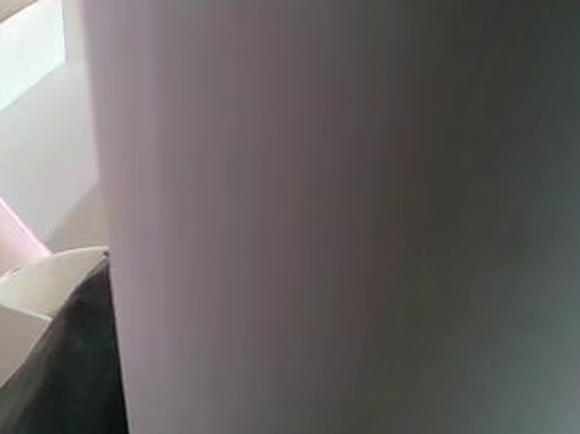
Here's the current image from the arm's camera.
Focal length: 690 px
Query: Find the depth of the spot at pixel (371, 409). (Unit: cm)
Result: That's 5.9 centimeters.
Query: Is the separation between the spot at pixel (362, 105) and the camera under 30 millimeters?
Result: No
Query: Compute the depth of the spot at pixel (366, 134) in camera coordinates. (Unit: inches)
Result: 1.8 inches.
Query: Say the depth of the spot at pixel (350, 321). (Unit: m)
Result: Around 0.055 meters.
